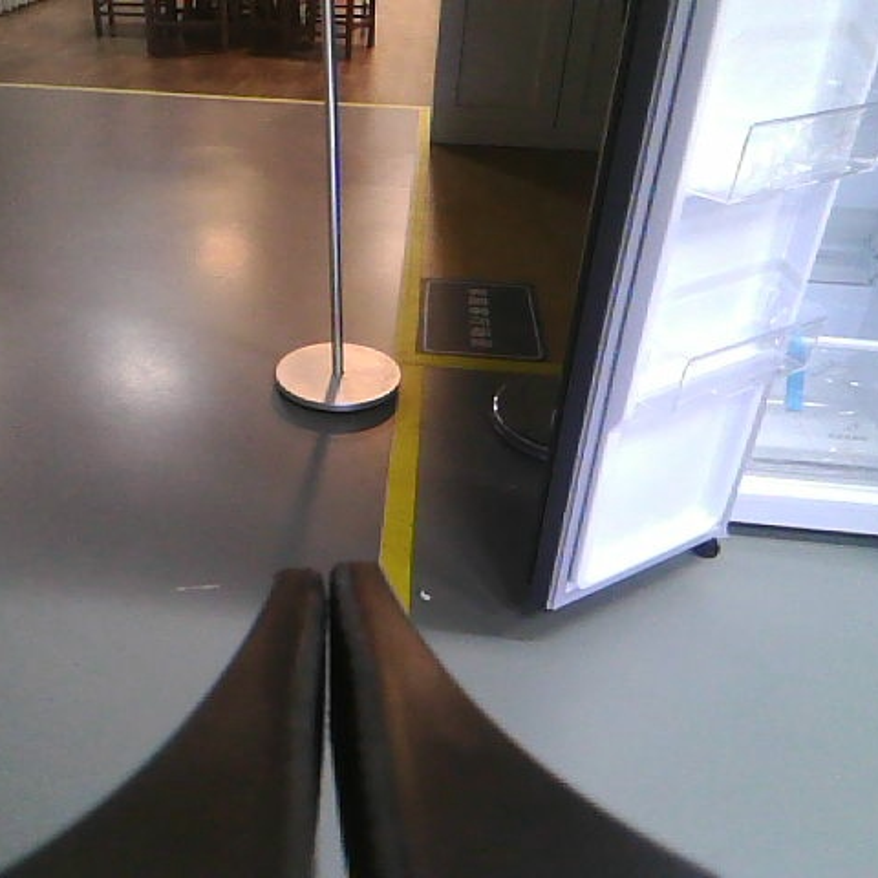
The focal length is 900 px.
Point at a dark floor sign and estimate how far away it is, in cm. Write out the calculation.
Position in the image: (474, 319)
Edges: (421, 315), (537, 322)
Apparent span = sqrt((537 - 421)^2 + (322 - 315)^2) = 116 px
Actual span: about 28.7 cm
Depth = focal length * actual span / apparent span = 900 * 28.7 / 116 = 222.7 cm
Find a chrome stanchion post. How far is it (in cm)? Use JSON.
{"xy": [335, 375], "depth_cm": 193.2}
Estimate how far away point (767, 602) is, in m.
1.394
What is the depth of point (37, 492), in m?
1.631
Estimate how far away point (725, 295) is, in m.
1.157
